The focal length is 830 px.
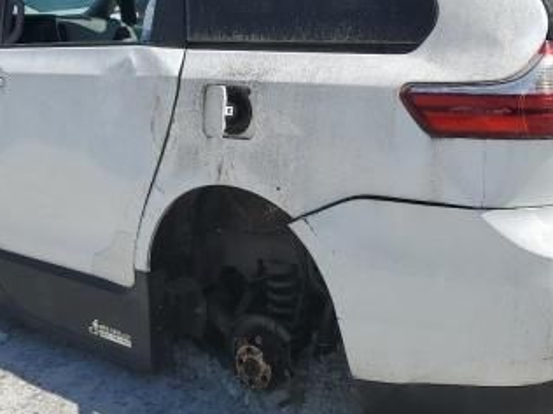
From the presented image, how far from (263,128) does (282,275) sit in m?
0.59

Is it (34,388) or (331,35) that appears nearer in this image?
(331,35)

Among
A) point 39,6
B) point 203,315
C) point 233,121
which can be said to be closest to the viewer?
point 233,121

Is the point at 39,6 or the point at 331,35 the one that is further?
the point at 39,6

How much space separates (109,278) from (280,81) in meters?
1.08

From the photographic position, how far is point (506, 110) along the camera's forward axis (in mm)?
2162

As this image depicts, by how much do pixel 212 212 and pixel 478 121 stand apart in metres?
1.16

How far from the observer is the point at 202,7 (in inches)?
107

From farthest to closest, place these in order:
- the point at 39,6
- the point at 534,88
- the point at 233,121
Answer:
the point at 39,6
the point at 233,121
the point at 534,88

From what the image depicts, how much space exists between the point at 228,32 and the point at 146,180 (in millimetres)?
583

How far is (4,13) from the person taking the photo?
135 inches

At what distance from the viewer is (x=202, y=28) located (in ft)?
8.93

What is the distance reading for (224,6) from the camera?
2.69m

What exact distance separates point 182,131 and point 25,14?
1371 millimetres

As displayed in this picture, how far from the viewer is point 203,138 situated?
8.70ft

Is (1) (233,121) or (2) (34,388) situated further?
(2) (34,388)

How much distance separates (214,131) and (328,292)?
0.62 metres

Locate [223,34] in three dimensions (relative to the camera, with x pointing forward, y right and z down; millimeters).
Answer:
(2676, -176, -571)

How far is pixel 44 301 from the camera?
333 centimetres

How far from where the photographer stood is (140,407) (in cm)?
308

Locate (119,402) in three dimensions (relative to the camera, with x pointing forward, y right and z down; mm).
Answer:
(3126, -585, 726)

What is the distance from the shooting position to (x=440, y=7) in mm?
2275

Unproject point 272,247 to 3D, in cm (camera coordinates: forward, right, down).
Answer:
(291, -2, 14)
